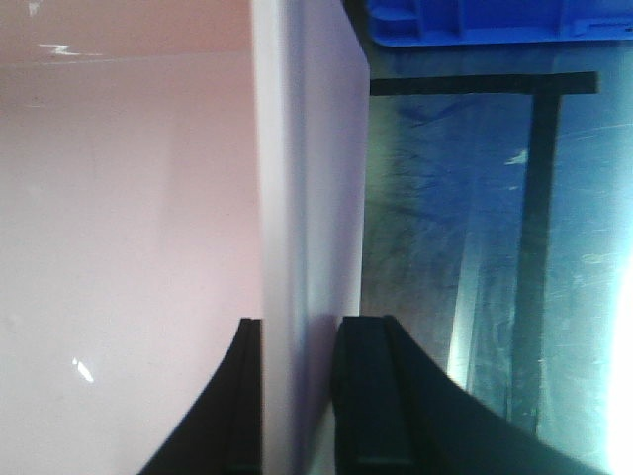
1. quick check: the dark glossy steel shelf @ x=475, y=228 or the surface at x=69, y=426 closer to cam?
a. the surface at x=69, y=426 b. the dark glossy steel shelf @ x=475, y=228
a
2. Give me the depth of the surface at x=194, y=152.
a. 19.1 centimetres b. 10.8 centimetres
a
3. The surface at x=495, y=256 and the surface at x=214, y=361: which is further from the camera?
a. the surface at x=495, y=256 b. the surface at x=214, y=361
a
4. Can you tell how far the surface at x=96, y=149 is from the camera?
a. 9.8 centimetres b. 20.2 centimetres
b
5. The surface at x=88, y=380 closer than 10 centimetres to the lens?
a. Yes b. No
b
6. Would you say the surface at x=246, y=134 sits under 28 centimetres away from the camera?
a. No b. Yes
b
